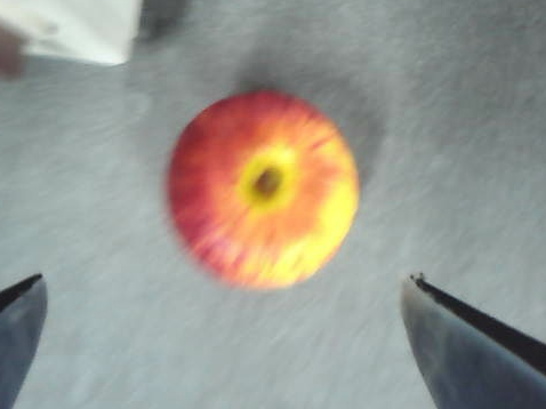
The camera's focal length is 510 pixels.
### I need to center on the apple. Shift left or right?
Right

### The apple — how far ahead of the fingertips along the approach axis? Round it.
Approx. 6 cm

